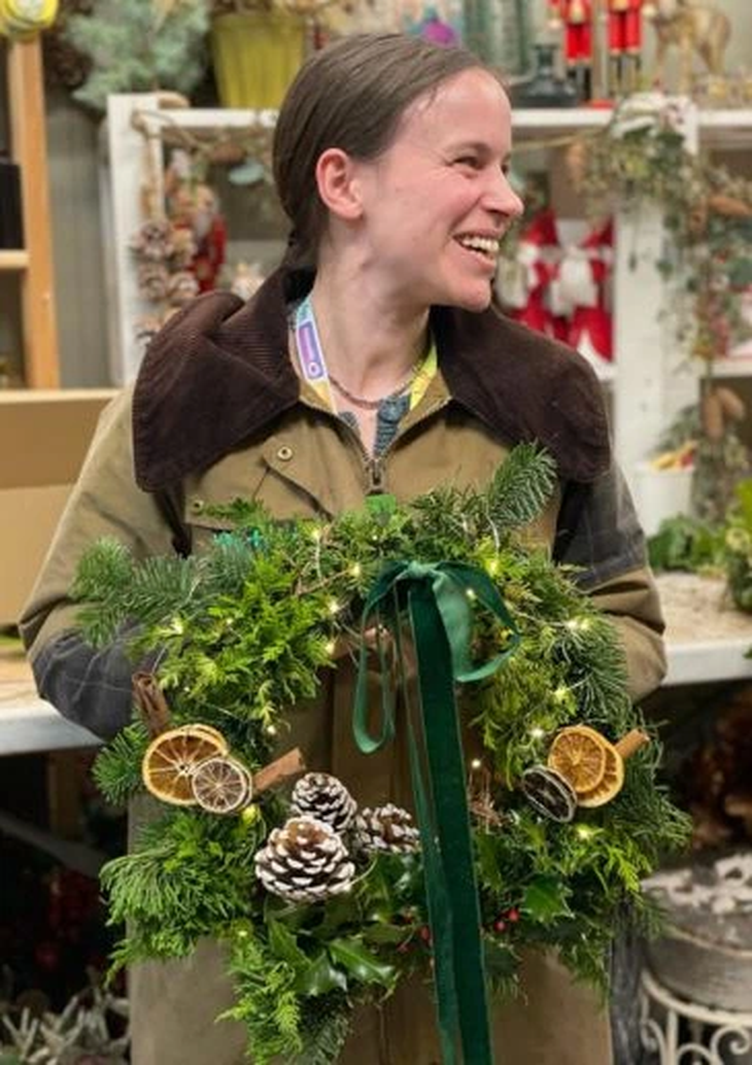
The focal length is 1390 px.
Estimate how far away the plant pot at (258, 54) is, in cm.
204.1
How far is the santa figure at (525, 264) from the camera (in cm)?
220.5
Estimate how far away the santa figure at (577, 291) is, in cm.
220.9
